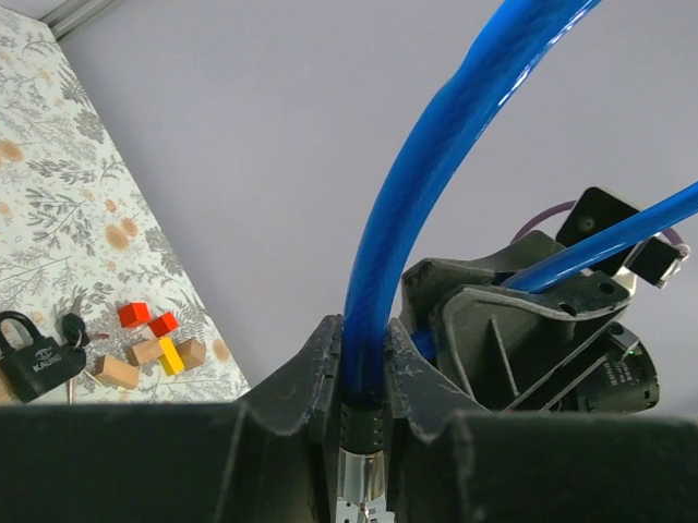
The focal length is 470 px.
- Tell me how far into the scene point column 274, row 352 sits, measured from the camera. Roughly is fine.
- roughly 80 cm
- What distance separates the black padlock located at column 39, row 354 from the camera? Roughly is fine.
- roughly 46 cm
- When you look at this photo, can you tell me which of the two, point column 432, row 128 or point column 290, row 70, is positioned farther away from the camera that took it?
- point column 290, row 70
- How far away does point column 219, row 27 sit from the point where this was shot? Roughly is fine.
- roughly 74 cm
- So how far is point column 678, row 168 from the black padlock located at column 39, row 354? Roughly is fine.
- roughly 82 cm
